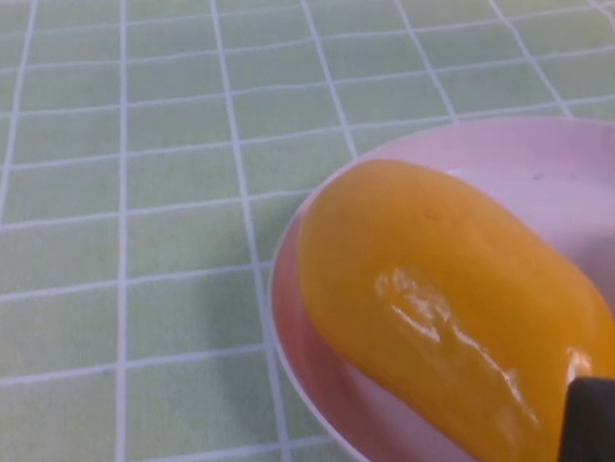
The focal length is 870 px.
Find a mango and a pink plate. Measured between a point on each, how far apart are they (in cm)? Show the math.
Mango: pixel (429, 286), depth ≈ 23.3 cm
Pink plate: pixel (602, 189), depth ≈ 33.6 cm
Offset in the image plane ≈ 8.8 cm
Depth offset = 33.6 - 23.3 = 10.3 cm
Straight-line distance = √(offset in the image plane² + depth offset²) = √(8.8² + 10.3²) = 13.5 cm
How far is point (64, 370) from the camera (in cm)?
28.7
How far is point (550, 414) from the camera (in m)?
0.21
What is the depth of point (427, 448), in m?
0.25
